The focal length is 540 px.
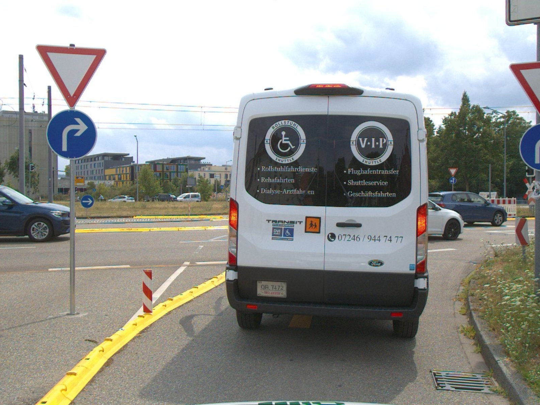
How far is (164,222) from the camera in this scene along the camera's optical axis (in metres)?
23.9

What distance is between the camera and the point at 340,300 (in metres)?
5.00

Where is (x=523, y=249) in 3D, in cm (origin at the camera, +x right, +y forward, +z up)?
(574, 1231, -101)

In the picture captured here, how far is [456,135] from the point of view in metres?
60.9

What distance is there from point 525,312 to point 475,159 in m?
57.7

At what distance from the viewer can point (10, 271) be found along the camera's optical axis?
10.5 meters

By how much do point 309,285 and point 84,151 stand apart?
3.42 metres

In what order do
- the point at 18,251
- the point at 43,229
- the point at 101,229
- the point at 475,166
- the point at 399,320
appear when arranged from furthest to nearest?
1. the point at 475,166
2. the point at 101,229
3. the point at 43,229
4. the point at 18,251
5. the point at 399,320

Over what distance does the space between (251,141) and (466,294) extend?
14.3ft

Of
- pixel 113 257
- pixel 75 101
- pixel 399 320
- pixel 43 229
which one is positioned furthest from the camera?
pixel 43 229

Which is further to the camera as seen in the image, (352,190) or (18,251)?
(18,251)

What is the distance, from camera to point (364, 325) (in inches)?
254

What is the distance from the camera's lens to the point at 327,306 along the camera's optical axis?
505cm

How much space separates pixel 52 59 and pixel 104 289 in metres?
3.48

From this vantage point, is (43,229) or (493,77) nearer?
(493,77)

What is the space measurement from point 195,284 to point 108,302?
1.86 metres

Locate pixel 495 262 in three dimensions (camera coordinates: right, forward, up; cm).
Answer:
(426, 1025, -108)

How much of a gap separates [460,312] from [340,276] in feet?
9.76

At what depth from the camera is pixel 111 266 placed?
11162mm

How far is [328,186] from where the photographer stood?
16.7 ft

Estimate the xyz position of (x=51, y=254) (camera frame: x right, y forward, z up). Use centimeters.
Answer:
(-518, 1293, -117)

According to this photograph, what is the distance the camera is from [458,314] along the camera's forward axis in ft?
23.2

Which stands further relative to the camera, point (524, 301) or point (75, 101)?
point (75, 101)
